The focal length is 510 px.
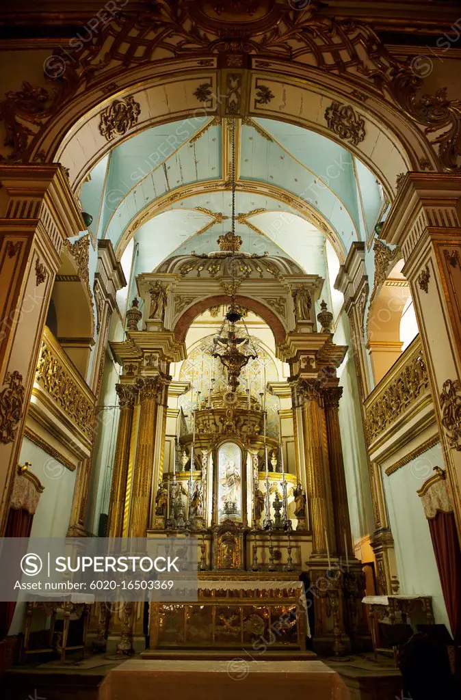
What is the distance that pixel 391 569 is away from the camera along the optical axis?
27.3ft

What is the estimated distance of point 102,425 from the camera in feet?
36.1

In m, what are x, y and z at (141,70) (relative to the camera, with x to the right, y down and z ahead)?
(-1.18, -3.72, 6.78)

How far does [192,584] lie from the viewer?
791cm

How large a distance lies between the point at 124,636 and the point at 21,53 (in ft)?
28.6

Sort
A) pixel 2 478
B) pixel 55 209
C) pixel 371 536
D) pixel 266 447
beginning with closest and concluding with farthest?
pixel 2 478, pixel 55 209, pixel 371 536, pixel 266 447

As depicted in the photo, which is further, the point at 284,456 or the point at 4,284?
the point at 284,456

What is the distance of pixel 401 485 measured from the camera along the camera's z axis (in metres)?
8.16

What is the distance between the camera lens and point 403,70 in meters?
6.80

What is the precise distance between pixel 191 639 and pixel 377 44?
29.2 feet

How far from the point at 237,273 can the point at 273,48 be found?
21.6 feet

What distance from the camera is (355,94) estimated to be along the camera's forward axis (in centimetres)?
680

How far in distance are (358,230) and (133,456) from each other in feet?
21.8

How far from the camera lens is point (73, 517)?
882cm

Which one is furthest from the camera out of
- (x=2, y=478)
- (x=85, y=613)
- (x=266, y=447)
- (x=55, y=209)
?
(x=266, y=447)

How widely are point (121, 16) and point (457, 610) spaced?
8.47m

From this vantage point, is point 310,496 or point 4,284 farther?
point 310,496

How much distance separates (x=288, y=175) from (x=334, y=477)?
6574 millimetres

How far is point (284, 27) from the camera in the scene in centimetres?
703

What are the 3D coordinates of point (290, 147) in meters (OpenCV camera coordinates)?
(1.24, -4.18, 10.56)

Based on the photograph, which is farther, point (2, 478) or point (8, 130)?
point (8, 130)

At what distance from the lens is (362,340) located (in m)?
10.3

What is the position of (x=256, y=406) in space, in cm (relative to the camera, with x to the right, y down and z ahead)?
(66, 146, 1318)
